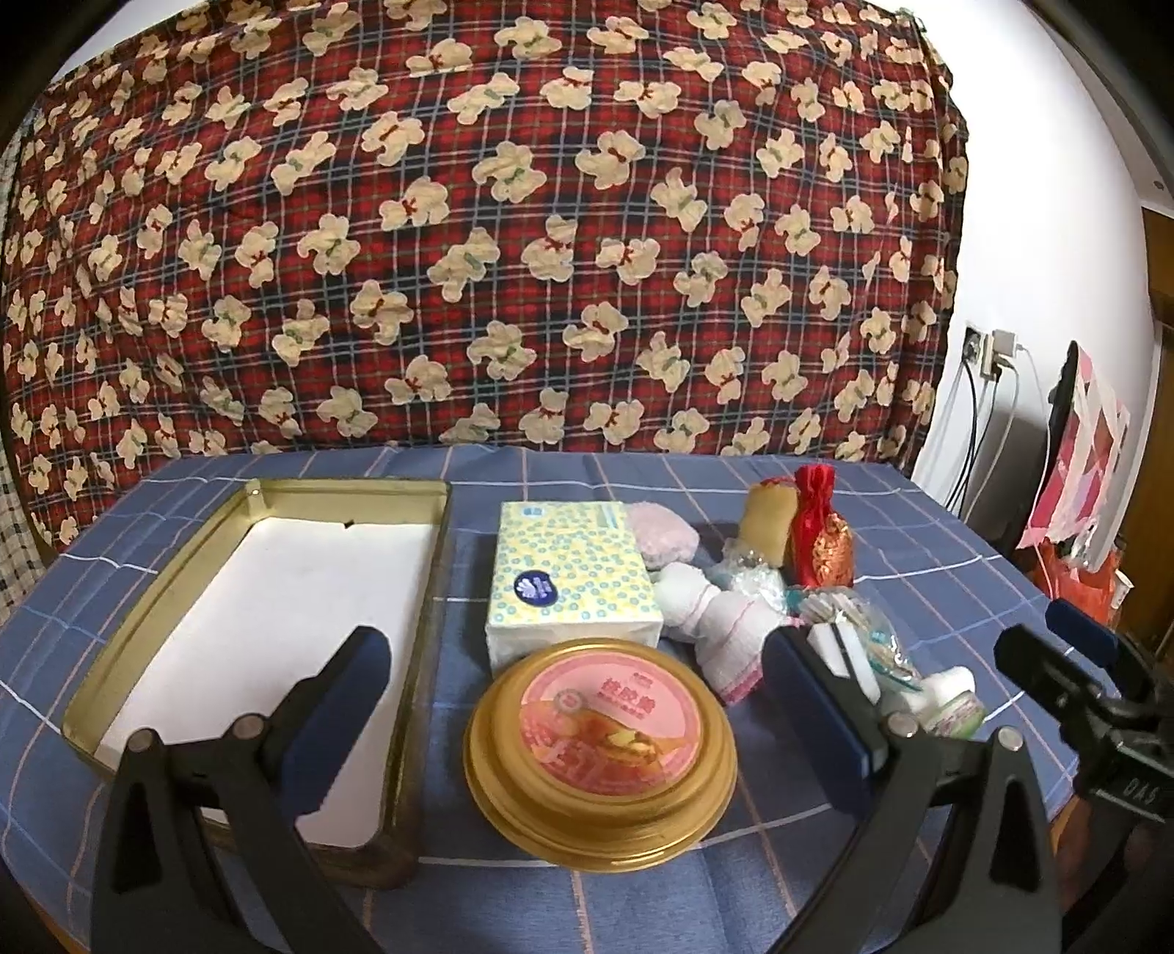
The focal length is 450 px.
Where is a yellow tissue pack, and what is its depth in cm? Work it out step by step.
Location: (569, 580)
Edges: (490, 588), (645, 564)
Size in pixels = √((645 - 490)² + (588 - 564)²) = 157 px
Physical size ≈ 9.2 cm
Distance from the camera = focal length · physical size / size in pixels = 450 · 9.2 / 157 = 26.4 cm
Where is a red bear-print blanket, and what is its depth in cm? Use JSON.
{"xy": [478, 221], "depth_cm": 39.5}
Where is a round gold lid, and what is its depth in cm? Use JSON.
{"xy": [599, 749], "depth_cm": 15.3}
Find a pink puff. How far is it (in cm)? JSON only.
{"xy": [661, 533], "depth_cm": 34.0}
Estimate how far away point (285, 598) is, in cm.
26.2
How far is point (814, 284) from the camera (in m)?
0.50
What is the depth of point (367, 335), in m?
0.44
